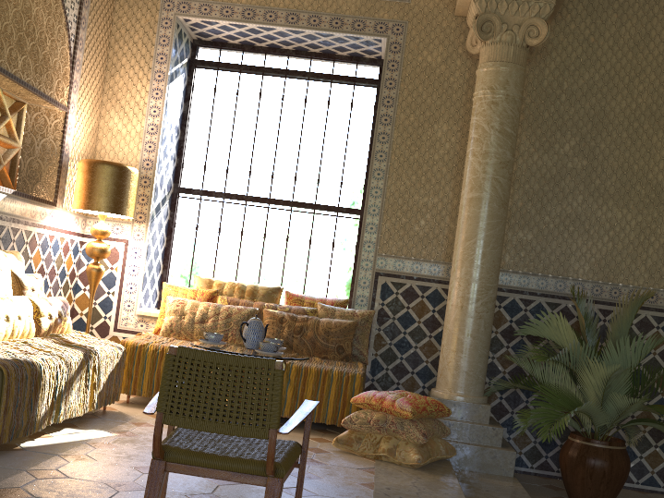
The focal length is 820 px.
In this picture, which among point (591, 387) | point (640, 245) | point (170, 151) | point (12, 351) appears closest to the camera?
point (12, 351)

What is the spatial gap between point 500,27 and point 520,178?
6.34 ft

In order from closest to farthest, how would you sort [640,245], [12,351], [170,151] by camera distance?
[12,351]
[640,245]
[170,151]

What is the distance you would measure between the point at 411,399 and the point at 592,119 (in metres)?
4.65

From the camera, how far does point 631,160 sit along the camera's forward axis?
10495mm

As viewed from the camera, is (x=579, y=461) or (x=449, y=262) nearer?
(x=579, y=461)

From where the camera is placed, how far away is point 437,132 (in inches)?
420

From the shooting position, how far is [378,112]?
10.7m

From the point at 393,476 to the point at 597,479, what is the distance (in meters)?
2.66

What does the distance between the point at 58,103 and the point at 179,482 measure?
208 inches

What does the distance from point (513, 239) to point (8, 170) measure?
6165 millimetres

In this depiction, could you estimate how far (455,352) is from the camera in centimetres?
959

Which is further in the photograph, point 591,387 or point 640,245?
point 640,245

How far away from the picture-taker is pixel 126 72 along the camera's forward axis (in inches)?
432

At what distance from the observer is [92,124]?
10.8 metres

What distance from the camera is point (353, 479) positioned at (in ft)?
23.1

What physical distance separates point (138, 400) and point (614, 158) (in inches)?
262

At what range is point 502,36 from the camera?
979cm

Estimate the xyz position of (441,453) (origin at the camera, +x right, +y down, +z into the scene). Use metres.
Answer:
(1.14, 2.12, 8.44)

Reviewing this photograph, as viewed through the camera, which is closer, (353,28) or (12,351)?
(12,351)

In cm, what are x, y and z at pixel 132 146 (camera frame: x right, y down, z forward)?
(-266, -136, 1091)

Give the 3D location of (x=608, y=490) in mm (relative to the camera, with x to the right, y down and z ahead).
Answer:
(2974, 2597, 8753)

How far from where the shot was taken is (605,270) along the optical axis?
10.4 meters
